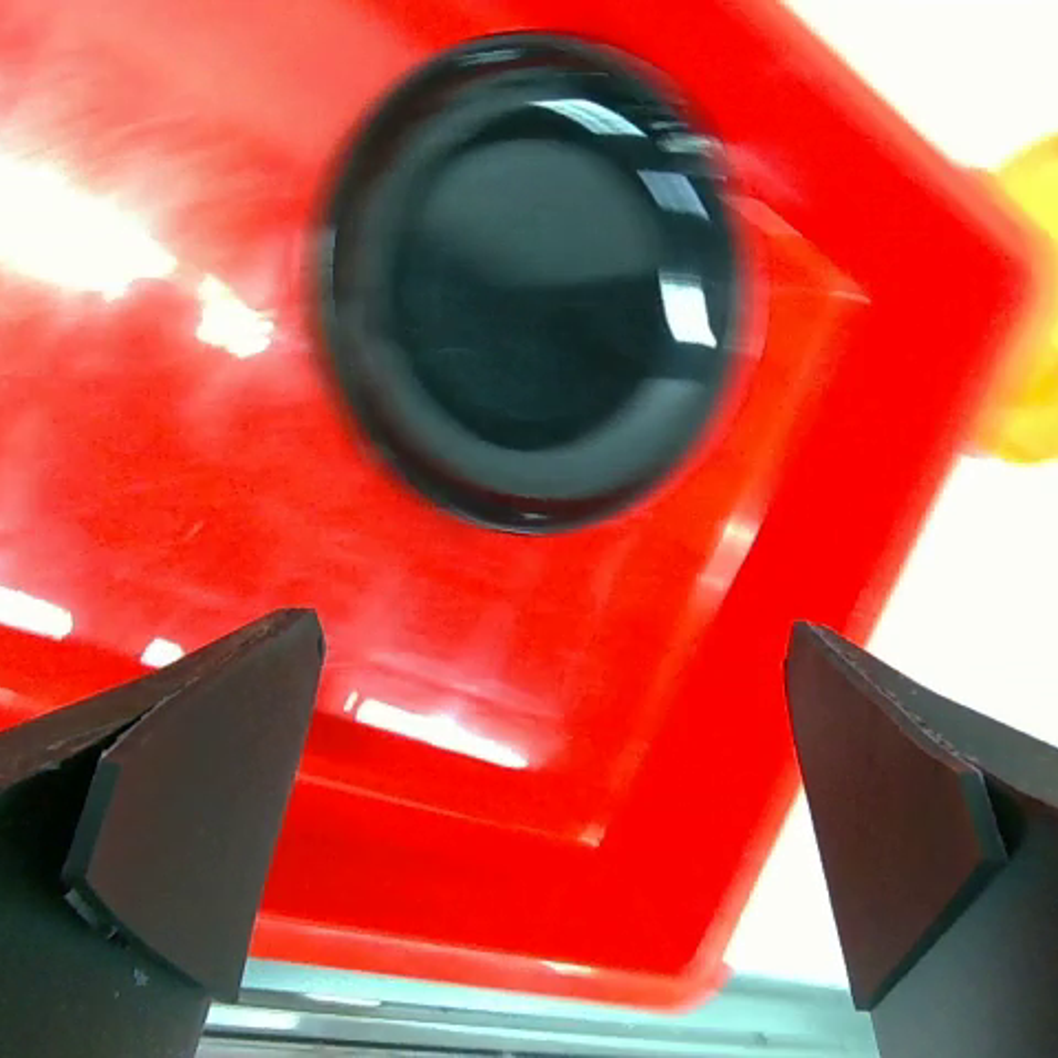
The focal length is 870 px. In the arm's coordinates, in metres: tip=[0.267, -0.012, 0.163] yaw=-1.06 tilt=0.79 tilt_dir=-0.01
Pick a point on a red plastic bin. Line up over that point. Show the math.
Red plastic bin: pixel (124, 463)
Going straight down, the gripper lands at: (356, 498)
Offset right in the image ≈ -0.066 m
Offset up in the image ≈ 0.014 m
Image right, in the arm's axes = (cos(yaw), sin(yaw)) = (cos(-1.06), sin(-1.06)) = (0.489, -0.872)
Image up, in the arm's axes = (-sin(yaw), cos(yaw)) = (0.872, 0.489)
Move = offset right × image right + offset up × image up = -0.066 × (0.489, -0.872) + 0.014 × (0.872, 0.489) = (-0.020, 0.064) m
Target = tip + move = (0.267, -0.012) + (-0.020, 0.064) = (0.247, 0.052) m
Distance to move = √((-0.020)² + 0.064²) = 0.067 m
Lined up before moving (within 0.02 m)? 0.067 ≥ 0.02, so no
